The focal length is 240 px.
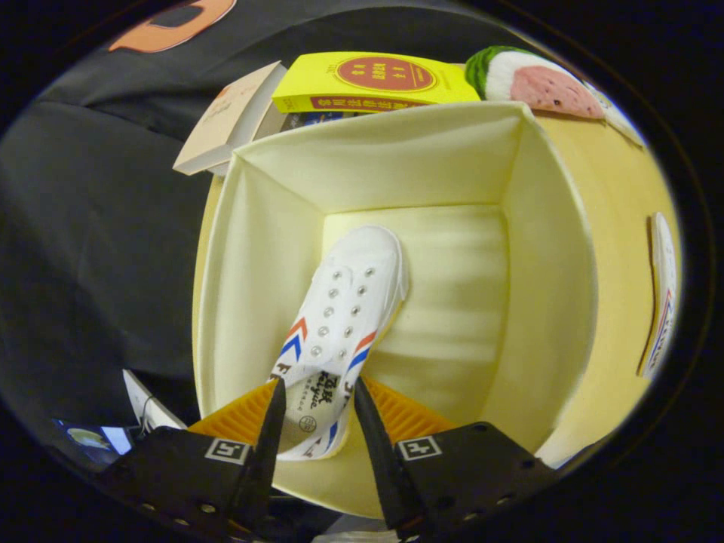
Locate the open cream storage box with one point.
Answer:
(547, 301)

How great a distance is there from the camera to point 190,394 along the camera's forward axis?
2.239 feet

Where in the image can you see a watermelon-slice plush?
[529, 79]

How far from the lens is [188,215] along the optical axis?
640 millimetres

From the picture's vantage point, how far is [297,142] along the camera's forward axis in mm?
124

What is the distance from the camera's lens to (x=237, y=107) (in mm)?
249

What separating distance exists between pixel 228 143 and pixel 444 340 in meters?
0.363

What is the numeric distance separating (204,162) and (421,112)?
12.95 inches

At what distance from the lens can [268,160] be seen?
0.468 feet

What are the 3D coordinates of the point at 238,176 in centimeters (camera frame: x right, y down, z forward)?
(-8.3, -7.7, 14.1)

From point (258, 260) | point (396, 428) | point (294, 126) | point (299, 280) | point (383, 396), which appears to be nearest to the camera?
point (396, 428)

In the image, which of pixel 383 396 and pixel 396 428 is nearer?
pixel 396 428

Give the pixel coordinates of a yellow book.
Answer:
(374,81)

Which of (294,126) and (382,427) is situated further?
(294,126)

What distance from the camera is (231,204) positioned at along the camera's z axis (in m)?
0.142

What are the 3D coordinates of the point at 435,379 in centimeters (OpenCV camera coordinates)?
(7.7, 12.0, 21.1)

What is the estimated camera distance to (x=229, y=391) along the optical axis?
0.467 feet

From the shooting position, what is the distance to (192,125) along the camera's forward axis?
0.448 metres

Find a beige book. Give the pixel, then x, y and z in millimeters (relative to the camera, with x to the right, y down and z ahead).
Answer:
[226, 121], at (-187, -262, 249)

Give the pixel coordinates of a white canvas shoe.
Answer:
(341, 317)

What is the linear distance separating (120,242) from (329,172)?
2.459ft

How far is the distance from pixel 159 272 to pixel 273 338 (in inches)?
28.17
